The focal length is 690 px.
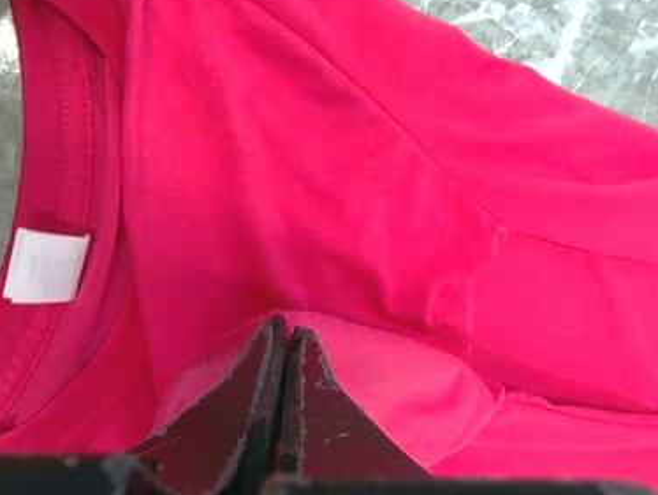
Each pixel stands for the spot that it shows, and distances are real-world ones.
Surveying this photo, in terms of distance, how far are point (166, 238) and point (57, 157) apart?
0.049 m

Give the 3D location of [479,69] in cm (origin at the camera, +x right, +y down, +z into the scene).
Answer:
(6.8, -8.1, 31.5)

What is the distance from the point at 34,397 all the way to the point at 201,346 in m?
0.066

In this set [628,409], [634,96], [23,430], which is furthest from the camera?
[628,409]

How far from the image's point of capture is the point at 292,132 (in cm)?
28.3

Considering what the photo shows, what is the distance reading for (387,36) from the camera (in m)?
0.291

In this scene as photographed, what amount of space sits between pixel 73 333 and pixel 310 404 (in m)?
0.188

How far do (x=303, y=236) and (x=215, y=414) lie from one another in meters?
0.199

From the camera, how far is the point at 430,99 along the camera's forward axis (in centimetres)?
30.5

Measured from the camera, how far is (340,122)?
290 millimetres

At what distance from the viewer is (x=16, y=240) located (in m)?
0.234

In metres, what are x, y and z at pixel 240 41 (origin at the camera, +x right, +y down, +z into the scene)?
(-0.034, -0.079, 0.266)

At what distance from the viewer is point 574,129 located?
34.0 centimetres

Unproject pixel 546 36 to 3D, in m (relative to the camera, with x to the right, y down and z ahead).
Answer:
(0.105, -0.102, 0.336)

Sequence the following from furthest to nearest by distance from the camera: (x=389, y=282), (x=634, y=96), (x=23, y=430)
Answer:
(x=634, y=96) > (x=389, y=282) > (x=23, y=430)

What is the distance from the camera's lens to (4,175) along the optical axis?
24.8cm

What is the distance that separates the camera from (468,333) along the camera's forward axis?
1.114 feet

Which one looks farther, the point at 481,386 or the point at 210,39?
the point at 481,386

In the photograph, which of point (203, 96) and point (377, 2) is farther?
point (377, 2)

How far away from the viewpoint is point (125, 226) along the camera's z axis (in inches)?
10.16

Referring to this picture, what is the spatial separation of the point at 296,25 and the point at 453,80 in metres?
0.079

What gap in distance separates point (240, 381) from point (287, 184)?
0.183 meters

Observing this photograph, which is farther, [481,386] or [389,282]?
[481,386]
